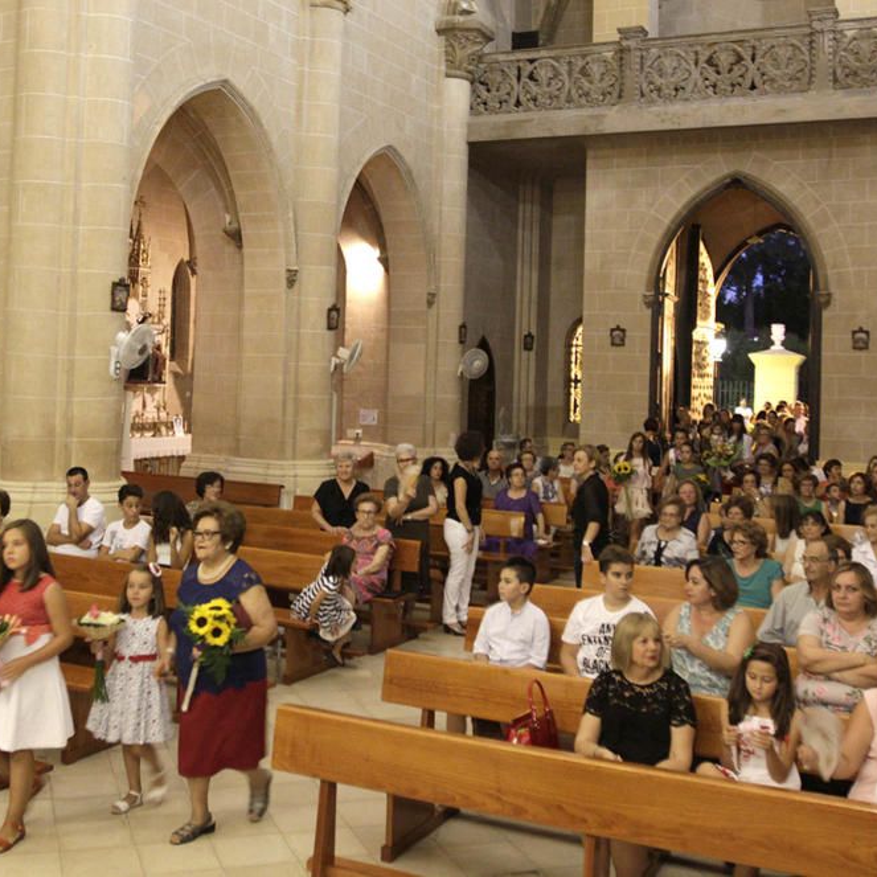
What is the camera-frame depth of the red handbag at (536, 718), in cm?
517.2
